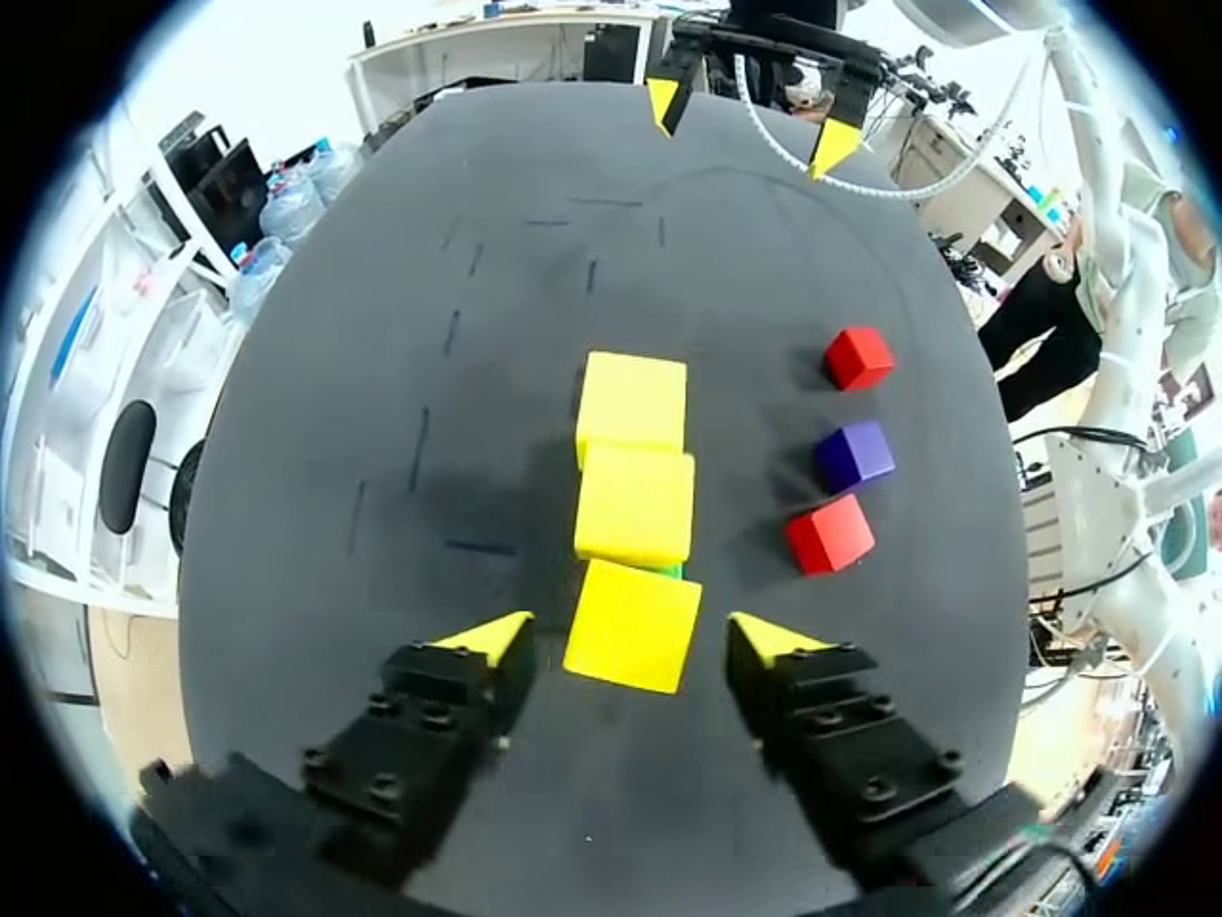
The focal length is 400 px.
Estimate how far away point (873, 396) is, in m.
0.24
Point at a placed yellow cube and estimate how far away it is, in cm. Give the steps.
Pixel: (634, 505)
Edge pixels: (578, 500), (692, 514)
Size in the image = √((692 − 578)² + (514 − 500)²) = 115 px
Physical size ≈ 3.1 cm
Depth = focal length × physical size ÷ size in the image = 400 × 3.1 ÷ 115 = 10.8 cm
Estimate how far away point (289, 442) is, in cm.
18.8
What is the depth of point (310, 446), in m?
0.19
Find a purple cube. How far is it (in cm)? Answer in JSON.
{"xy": [854, 457], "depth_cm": 18.5}
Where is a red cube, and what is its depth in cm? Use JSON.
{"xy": [833, 535], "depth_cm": 17.1}
